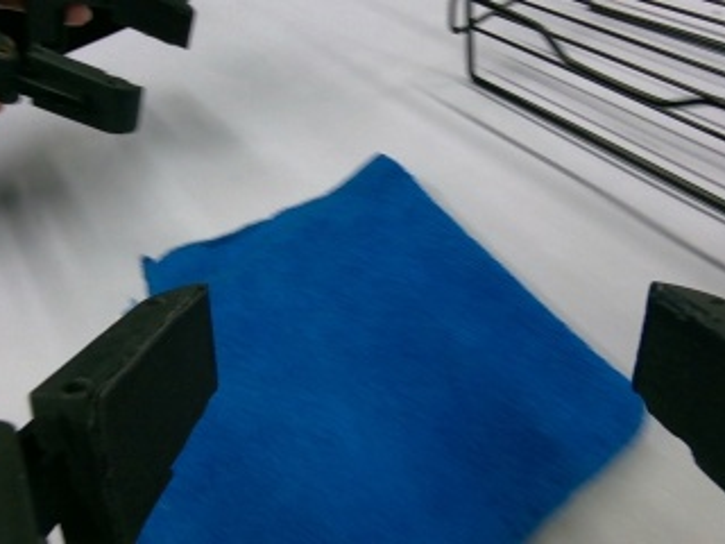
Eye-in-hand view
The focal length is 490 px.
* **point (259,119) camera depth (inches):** 11.8
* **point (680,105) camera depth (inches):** 9.6
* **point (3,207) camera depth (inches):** 11.4
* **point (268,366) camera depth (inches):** 7.2
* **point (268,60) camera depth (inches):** 13.5
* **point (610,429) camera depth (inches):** 5.8
